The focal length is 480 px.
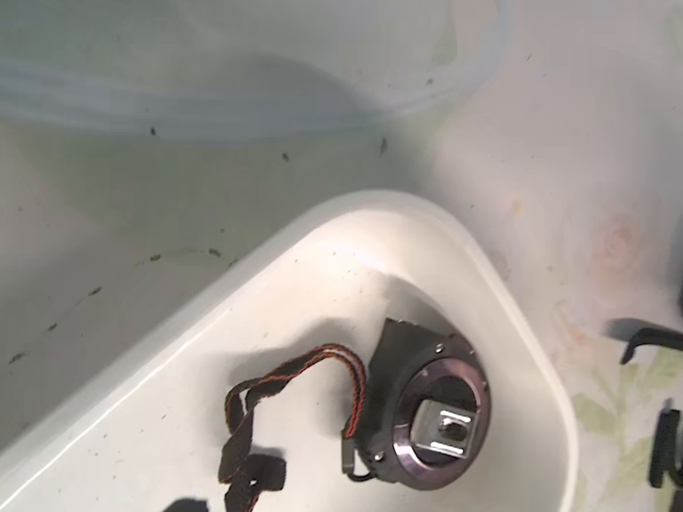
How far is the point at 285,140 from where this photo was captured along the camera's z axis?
21.8 cm

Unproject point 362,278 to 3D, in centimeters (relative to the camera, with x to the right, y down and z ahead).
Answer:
(1.2, 1.0, 23.1)

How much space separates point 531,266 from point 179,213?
183 millimetres

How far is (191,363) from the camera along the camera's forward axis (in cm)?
20.9

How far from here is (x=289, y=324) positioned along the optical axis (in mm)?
222

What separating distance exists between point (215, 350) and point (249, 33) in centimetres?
12.4

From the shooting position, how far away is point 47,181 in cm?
19.4

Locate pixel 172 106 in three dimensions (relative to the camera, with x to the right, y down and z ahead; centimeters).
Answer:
(-6.4, -5.6, 20.4)

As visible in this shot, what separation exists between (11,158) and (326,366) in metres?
0.137

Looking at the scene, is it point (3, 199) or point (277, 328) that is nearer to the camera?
point (3, 199)

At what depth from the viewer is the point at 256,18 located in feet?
0.693

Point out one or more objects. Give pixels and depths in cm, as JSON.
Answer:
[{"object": "storage box", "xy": [547, 386], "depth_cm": 19.1}, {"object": "strap", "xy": [237, 452], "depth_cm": 19.8}, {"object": "round black tape measure", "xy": [425, 409], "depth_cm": 20.7}]

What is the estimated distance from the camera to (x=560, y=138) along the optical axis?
0.267m

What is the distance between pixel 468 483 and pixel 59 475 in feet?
0.554

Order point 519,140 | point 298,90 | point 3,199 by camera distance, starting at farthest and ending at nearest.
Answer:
point 519,140, point 298,90, point 3,199

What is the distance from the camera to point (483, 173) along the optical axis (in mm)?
251

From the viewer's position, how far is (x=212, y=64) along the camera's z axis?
207 mm

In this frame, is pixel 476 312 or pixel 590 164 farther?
pixel 590 164
